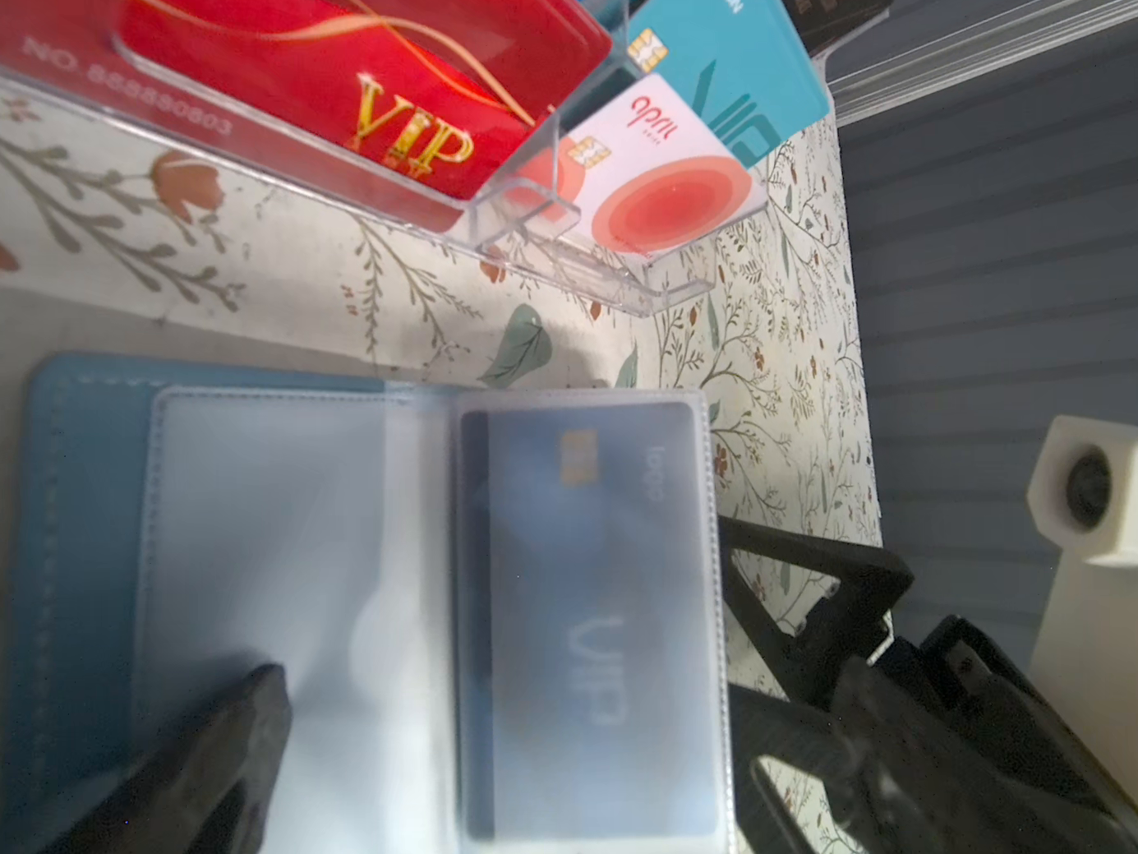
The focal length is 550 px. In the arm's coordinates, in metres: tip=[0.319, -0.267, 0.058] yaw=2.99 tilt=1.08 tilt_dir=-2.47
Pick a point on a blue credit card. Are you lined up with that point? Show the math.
Blue credit card: pixel (587, 683)
Going straight down, the gripper lands at: (417, 666)
Gap right in the picture ≈ 0.023 m
Gap up in the picture ≈ -0.004 m
Picture right, in the arm's axes = (cos(yaw), sin(yaw)) = (cos(2.99), sin(2.99)) = (-0.989, 0.151)
Picture up, in the arm's axes = (-sin(yaw), cos(yaw)) = (-0.151, -0.989)
Move = gap right * picture right + gap up * picture up = 0.023 * (-0.989, 0.151) + (-0.004) * (-0.151, -0.989) = (-0.022, 0.007) m
Goal = tip + move = (0.319, -0.267) + (-0.022, 0.007) = (0.297, -0.260) m
Distance to move = sqrt((-0.022)^2 + 0.007^2) = 0.023 m
Lined up (within 0.02 m)? 0.023 >= 0.02, so no
